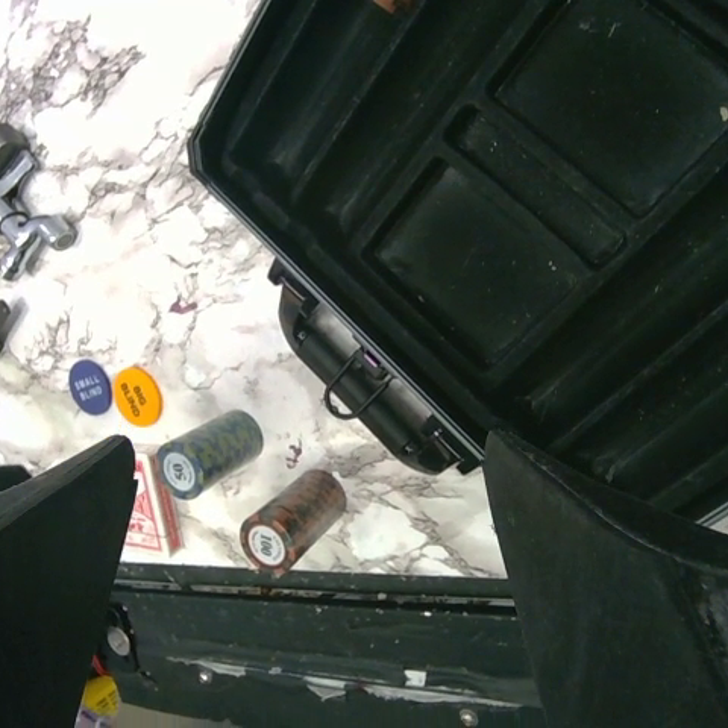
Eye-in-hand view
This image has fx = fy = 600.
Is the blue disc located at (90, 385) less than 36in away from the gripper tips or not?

Yes

